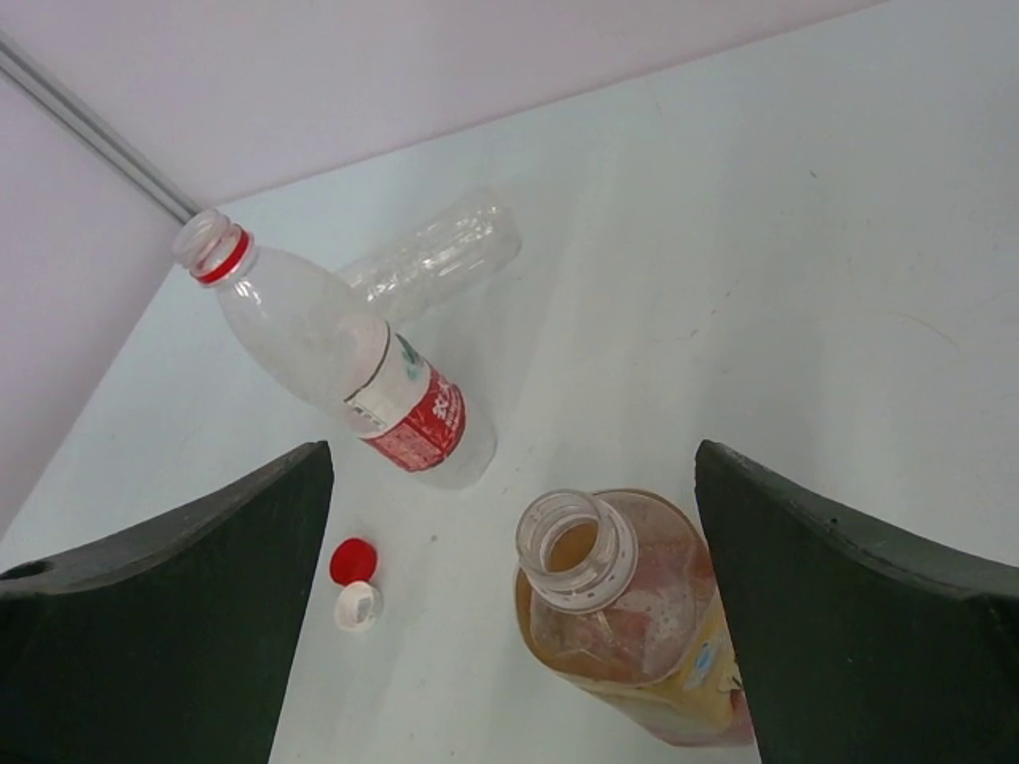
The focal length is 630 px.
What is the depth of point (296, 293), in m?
0.295
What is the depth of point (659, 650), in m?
0.168
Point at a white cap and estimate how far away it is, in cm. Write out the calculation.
Location: (359, 604)
Edge pixels: (358, 581), (358, 631)
Apparent size = 631 - 581 = 50 px
Real size ~ 3.1 cm
Distance from the camera = focal length * real size / apparent size = 630 * 3.1 / 50 = 39.1 cm
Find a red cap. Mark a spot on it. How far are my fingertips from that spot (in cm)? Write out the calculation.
Where the fingertips would meet: at (511, 456), depth ~ 14.9 cm
Red cap: at (355, 557), depth ~ 42.0 cm
Forward = object depth - fingertip depth = 42.0 - 14.9 = 27.1 cm
Right of the fingertips ~ -10.8 cm
Down from the fingertips ~ 9.9 cm
Total distance = sqrt(forward**2 + right**2 + down**2) = sqrt(27.1**2 + (-10.8)**2 + 9.9**2) = 30.8 cm
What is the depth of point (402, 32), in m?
0.603
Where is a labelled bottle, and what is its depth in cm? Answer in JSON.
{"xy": [292, 311], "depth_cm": 29.3}
